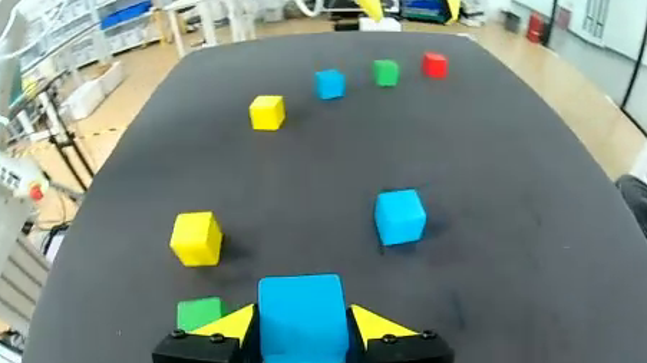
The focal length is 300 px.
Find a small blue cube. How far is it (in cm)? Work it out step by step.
Pixel: (399, 208)
Edges: (396, 191), (403, 242)
Span in pixels = sqrt((403 - 396)^2 + (242 - 191)^2) = 51 px
True span: about 4.0 cm
Depth = focal length * true span / span in pixels = 300 * 4.0 / 51 = 23.5 cm
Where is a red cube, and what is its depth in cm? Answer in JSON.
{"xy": [435, 62], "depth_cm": 41.5}
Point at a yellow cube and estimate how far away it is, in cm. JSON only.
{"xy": [195, 241], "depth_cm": 20.8}
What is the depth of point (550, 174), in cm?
27.1
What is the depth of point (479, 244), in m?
0.223
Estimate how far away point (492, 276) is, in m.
0.202
